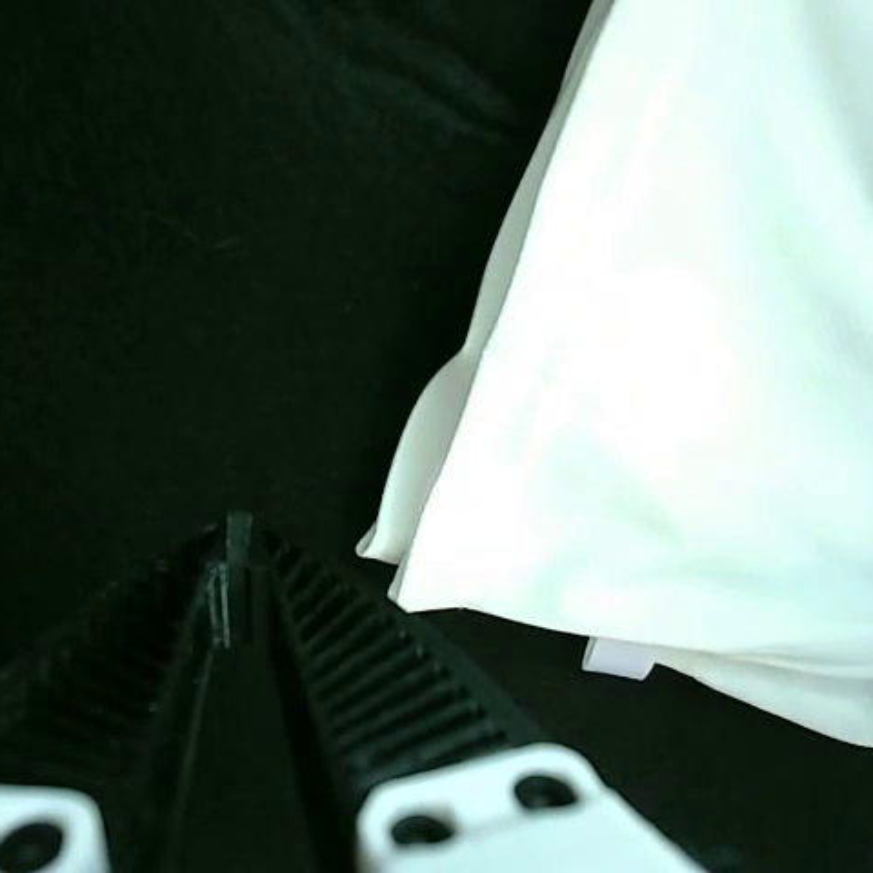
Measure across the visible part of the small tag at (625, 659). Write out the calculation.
Real span: about 1.5 cm
Endpoints: (583, 653), (653, 664)
Apparent span = sqrt((653 - 583)^2 + (664 - 653)^2) = 71 px
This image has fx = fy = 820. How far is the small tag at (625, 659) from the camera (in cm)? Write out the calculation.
Distance from the camera = focal length * real span / apparent span = 820 * 1.5 / 71 = 17.3 cm
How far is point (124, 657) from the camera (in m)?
0.097
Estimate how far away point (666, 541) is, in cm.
17.6
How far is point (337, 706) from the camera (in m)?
0.091
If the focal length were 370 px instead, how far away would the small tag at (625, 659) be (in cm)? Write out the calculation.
Distance from the camera = focal length * real span / apparent span = 370 * 1.5 / 71 = 7.8 cm
